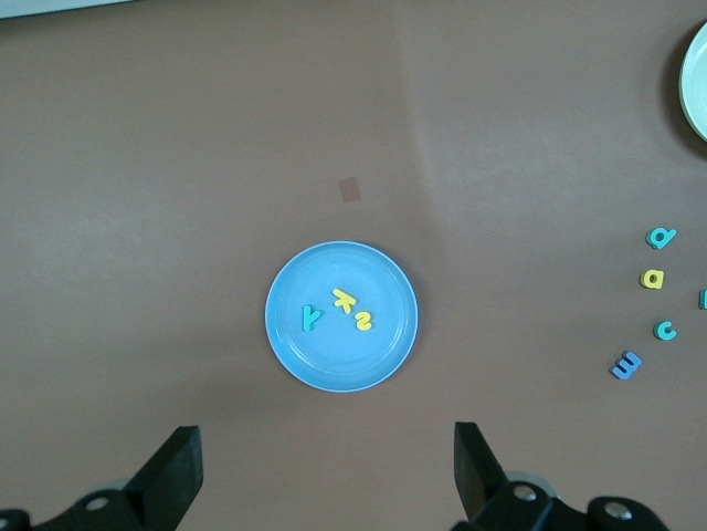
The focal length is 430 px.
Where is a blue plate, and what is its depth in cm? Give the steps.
Position in the image: (343, 303)
Edges: (265, 316), (417, 316)
Apparent span = 417 - 265 = 152 px
Physical span ~ 19.7 cm
Distance = focal length * physical span / apparent span = 430 * 19.7 / 152 = 55.7 cm
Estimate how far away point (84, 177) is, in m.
0.574
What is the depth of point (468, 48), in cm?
55.5
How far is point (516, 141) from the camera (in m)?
0.561
